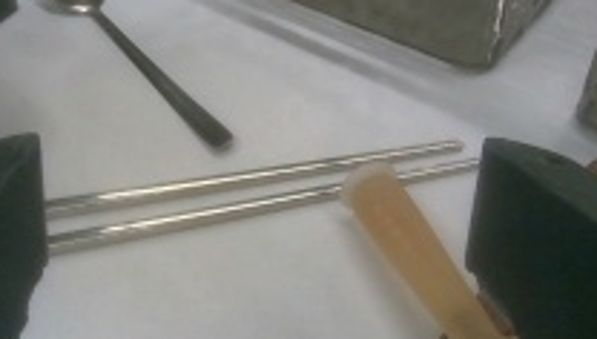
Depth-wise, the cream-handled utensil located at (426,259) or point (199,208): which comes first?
cream-handled utensil located at (426,259)
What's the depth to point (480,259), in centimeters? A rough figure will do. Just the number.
10
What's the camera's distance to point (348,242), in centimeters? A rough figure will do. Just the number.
22
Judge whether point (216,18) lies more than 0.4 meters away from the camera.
No.
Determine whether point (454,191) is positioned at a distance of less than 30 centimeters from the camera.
Yes.
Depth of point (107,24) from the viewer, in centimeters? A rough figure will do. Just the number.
31
